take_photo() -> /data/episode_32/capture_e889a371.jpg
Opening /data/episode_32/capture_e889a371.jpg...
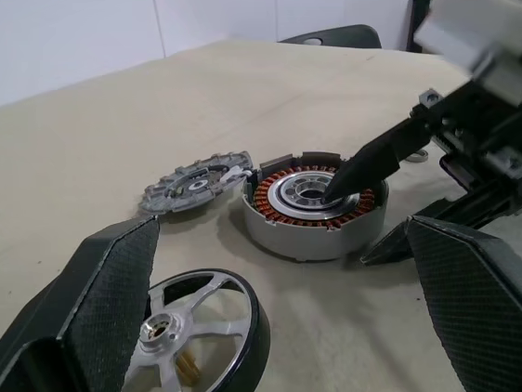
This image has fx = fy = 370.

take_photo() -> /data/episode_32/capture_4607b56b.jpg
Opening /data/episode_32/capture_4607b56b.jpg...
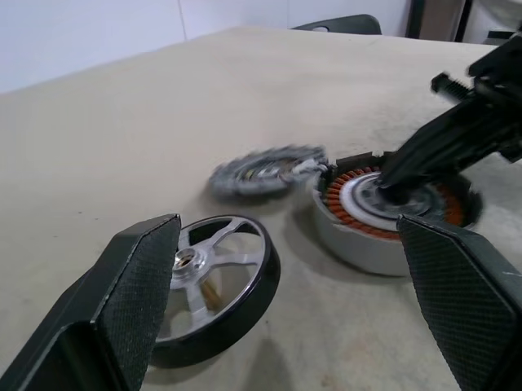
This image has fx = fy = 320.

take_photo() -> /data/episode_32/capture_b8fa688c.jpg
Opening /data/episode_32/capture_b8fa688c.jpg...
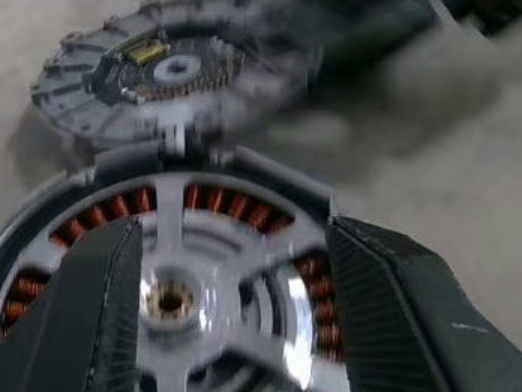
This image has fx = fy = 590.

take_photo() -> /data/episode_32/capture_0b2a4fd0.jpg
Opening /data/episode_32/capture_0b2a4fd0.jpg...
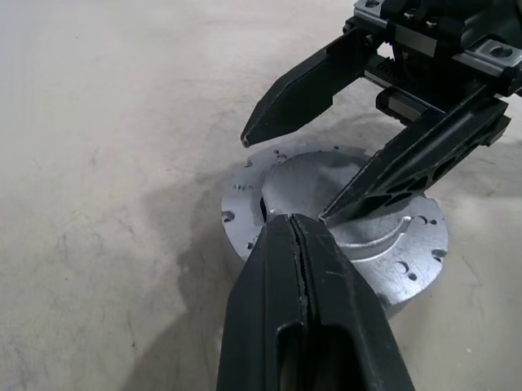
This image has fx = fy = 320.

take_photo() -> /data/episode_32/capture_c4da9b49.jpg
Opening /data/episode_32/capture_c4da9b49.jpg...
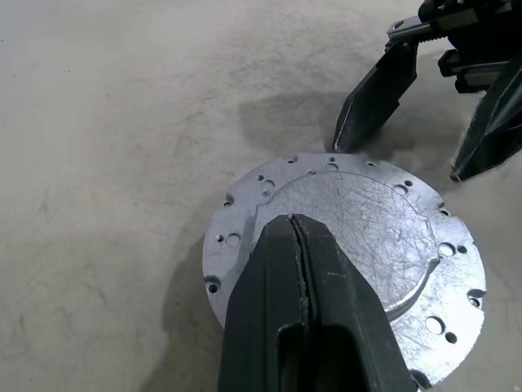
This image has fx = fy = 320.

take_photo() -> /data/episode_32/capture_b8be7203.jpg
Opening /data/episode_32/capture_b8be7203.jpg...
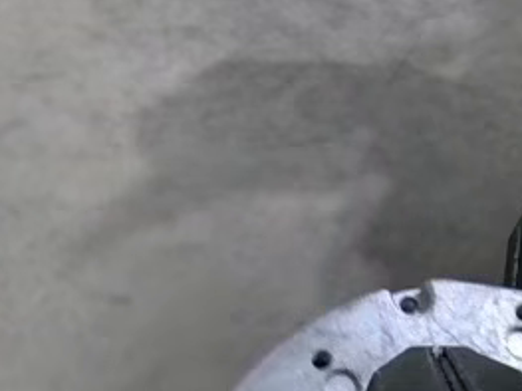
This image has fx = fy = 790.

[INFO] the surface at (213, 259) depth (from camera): 16.1 cm
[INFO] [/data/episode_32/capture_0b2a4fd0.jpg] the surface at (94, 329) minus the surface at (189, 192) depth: -5.3 cm
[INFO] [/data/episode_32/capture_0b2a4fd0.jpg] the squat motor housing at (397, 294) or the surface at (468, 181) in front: The squat motor housing at (397, 294)
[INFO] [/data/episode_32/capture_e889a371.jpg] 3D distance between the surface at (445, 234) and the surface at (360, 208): 13.6 cm
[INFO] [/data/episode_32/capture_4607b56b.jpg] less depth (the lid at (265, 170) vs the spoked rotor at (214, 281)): The spoked rotor
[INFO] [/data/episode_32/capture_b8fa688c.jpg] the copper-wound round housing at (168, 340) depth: 11.6 cm
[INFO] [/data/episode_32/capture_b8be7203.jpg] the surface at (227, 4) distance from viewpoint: 21.7 cm
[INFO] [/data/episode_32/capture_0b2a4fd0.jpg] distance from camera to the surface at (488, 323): 12.9 cm
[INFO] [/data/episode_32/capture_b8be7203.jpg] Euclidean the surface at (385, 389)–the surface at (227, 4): 15.6 cm
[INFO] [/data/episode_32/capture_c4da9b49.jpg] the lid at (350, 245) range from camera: 10.3 cm
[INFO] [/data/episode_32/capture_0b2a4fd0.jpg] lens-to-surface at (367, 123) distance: 22.9 cm
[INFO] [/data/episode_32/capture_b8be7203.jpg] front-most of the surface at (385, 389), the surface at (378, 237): The surface at (385, 389)
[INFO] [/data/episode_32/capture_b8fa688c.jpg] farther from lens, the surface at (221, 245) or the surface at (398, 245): The surface at (221, 245)
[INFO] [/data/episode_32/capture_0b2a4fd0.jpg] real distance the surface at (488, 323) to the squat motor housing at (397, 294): 6.3 cm
